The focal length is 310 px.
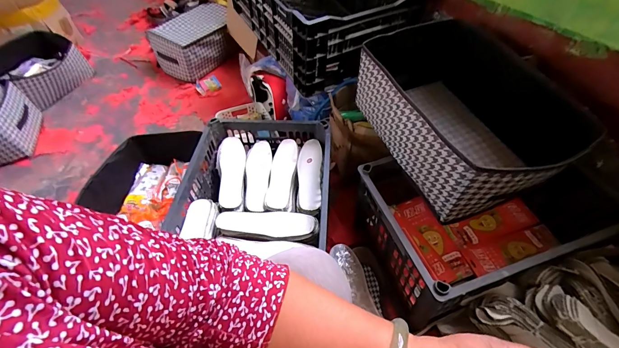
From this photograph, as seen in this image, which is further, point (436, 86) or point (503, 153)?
point (436, 86)

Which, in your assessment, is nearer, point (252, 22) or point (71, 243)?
point (71, 243)

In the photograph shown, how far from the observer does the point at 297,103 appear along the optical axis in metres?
1.055

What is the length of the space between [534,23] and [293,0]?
88.7 centimetres

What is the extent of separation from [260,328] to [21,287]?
181 millimetres

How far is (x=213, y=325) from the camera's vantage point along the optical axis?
0.941 feet

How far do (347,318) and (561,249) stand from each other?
0.527m

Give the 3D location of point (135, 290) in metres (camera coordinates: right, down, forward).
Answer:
(-0.127, 0.085, 0.227)

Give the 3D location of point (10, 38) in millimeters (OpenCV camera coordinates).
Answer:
(-1684, -760, 1750)

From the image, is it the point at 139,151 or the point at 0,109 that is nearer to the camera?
the point at 139,151

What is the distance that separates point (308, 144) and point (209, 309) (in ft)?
2.146

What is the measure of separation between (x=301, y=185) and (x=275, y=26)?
0.484 m

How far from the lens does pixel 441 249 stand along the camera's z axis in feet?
2.650

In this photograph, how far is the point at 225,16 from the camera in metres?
1.526

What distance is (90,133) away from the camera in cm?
137.0

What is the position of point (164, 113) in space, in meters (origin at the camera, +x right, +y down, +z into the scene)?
(-0.665, -0.276, 1.427)

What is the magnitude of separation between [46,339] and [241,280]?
0.154 meters

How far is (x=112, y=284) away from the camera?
0.212 metres

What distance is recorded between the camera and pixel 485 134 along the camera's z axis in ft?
2.596

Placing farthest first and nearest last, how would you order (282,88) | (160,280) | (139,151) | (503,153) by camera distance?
(282,88) → (139,151) → (503,153) → (160,280)

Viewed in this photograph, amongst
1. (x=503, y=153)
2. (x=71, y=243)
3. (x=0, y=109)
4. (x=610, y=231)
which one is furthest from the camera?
(x=0, y=109)

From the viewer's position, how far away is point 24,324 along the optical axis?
0.533 feet

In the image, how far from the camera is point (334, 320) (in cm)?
29.0
